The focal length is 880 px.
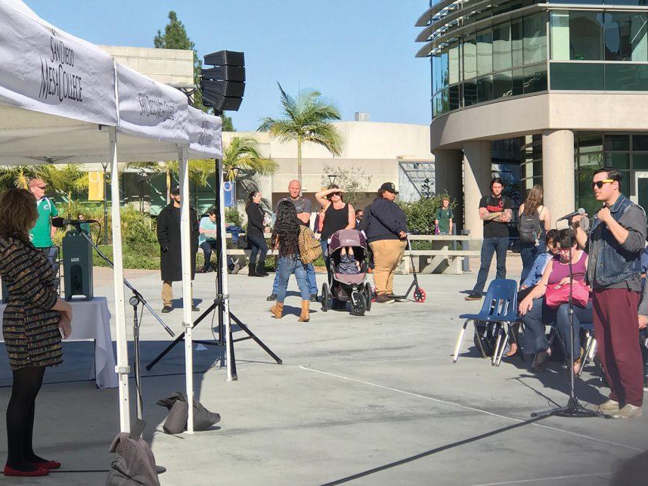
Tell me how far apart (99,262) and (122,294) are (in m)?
23.0

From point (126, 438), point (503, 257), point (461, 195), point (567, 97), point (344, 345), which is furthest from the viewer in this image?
point (461, 195)

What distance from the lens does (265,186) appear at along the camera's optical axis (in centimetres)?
4900

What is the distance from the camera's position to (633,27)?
30.4m

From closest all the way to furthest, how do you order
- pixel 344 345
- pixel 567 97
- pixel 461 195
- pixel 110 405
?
pixel 110 405, pixel 344 345, pixel 567 97, pixel 461 195

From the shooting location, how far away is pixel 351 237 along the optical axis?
14.1 meters

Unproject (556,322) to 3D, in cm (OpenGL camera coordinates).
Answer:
(236, -81, -896)

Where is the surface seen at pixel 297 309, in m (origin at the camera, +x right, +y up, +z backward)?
(-0.45, -1.13, -14.98)

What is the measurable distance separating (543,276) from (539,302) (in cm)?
29

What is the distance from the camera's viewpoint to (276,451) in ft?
20.9

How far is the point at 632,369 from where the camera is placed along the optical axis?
7.27 metres

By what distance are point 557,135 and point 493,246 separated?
53.2 feet

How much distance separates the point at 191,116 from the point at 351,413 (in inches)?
113

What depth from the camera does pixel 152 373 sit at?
30.8 feet

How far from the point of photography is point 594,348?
364 inches

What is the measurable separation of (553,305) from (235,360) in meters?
3.65

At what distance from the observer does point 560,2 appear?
1188 inches

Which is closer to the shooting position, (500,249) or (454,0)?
(500,249)

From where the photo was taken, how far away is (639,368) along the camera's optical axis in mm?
7289

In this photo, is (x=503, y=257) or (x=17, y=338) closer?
(x=17, y=338)

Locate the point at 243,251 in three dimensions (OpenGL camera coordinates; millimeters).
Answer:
(-2017, -209, -22201)

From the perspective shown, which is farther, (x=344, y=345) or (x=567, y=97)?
(x=567, y=97)

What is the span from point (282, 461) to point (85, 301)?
10.7 feet
